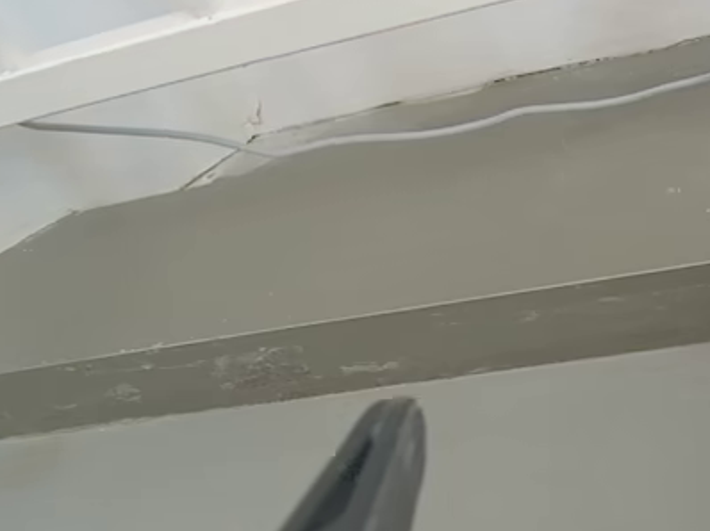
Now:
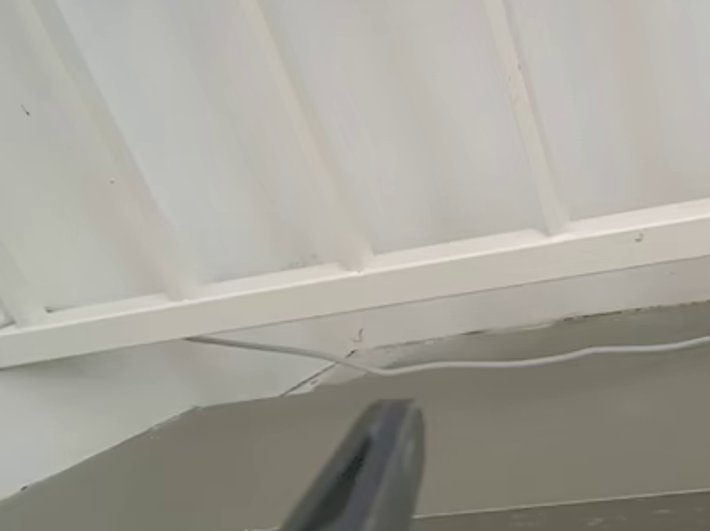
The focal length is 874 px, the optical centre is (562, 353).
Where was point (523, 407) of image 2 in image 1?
[445, 184]
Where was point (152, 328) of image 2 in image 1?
out of view
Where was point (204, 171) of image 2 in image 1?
out of view
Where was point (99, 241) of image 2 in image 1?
out of view
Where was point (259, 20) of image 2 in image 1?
out of view
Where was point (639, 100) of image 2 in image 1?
out of view
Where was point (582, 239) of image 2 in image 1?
out of view
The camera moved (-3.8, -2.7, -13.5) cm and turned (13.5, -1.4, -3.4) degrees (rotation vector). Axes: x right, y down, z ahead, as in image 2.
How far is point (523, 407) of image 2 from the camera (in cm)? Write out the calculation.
In image 1: (445, 184)
Lens distortion: small
Without the rotation = (445, 184) rotated by (-13.5, 1.4, 3.4) degrees = (473, 386)
Parallax in x = 473 − 523 = -50 px
Pixels from centre = 473 − 562 = -89 px
Depth = (focal length × move right − pixels from centre × move ahead) / parallax = (874 × (-3.8) − (-89) × (-13.5)) / (-50) = (-3321.2 − 1201.5) / (-50) = -4522.7 / (-50) = 90.5 cm
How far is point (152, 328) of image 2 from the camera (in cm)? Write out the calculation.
In image 1: out of view, so can't triangulate
Depth ≈ 87.7 cm
